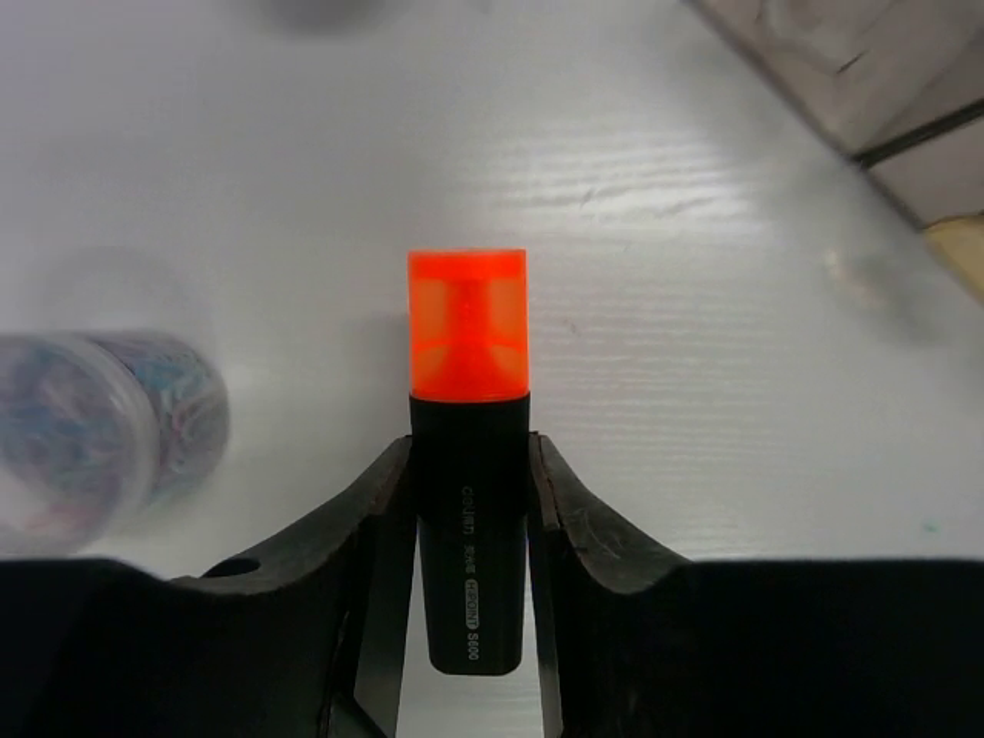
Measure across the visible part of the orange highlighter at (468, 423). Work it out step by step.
True size ≈ 9.3 cm
Opposite edges: (468, 251), (468, 674)
Size in pixels = 674 - 251 = 423 px
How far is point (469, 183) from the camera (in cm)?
20.3
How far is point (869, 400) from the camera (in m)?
0.209
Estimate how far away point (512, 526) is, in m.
0.132
